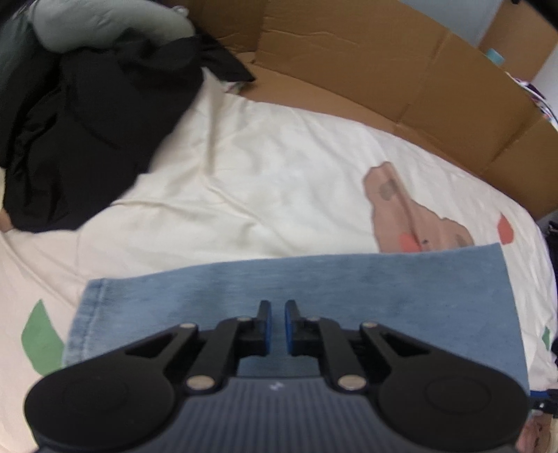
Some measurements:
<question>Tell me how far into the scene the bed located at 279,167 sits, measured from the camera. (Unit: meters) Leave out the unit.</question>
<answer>0.263</answer>
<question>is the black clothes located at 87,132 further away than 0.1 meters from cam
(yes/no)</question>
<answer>Yes.</answer>
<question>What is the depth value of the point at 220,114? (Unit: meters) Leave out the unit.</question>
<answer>0.266</answer>
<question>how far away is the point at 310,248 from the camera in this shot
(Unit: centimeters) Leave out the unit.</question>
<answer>22.1</answer>
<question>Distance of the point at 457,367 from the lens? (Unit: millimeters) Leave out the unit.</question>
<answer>53</answer>
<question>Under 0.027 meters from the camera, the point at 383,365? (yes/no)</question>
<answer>No.</answer>
